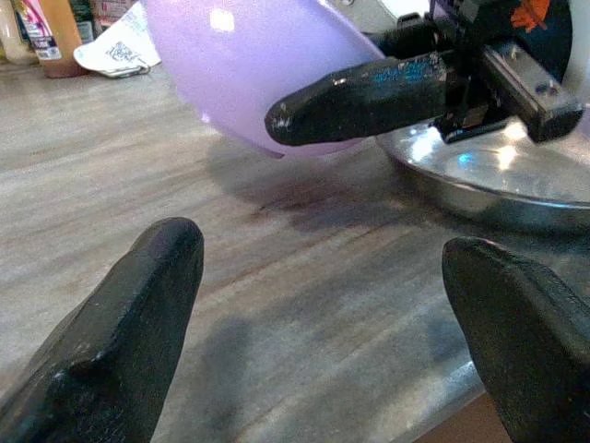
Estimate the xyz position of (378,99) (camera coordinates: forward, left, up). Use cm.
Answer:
(12.8, -2.7, 4.2)

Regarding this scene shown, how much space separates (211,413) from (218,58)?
0.117 metres

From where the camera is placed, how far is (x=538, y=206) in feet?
0.468

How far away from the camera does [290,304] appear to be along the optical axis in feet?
0.466

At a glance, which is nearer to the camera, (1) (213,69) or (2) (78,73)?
(1) (213,69)

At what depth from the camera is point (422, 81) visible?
0.128m

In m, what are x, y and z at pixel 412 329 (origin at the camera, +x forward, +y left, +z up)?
(0.132, -0.040, -0.038)

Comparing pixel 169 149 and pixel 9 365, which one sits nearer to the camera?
pixel 9 365

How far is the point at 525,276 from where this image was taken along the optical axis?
6.9 cm

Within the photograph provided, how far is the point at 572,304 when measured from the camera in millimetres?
62

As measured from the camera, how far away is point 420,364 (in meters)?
0.121

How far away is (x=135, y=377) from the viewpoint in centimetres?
6.2

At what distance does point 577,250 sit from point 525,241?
2.1 cm

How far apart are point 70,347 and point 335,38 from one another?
0.380 ft

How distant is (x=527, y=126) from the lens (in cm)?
11.5

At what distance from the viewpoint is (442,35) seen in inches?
5.75

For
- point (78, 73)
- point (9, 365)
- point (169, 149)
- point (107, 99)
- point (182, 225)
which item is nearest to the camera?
point (182, 225)

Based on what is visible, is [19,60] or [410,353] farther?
[19,60]

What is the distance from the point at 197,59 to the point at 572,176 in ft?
0.668

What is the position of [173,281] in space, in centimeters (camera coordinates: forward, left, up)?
(7.7, 2.6, -1.3)

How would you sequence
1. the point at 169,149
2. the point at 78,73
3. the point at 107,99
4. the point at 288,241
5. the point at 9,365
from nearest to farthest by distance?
the point at 9,365 < the point at 288,241 < the point at 169,149 < the point at 107,99 < the point at 78,73

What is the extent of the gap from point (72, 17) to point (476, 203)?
1.581ft

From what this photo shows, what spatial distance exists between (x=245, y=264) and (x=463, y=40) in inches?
4.72
